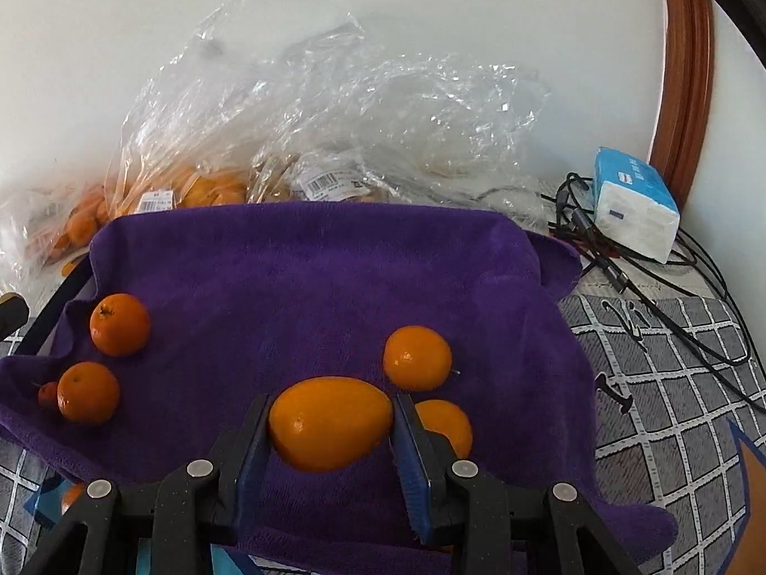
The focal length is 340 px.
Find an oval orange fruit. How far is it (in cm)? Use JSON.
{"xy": [326, 423], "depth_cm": 9.8}
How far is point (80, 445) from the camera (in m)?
0.154
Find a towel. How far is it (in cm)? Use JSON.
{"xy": [258, 299], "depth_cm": 21.9}
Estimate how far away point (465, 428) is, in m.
0.124
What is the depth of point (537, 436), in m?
0.118
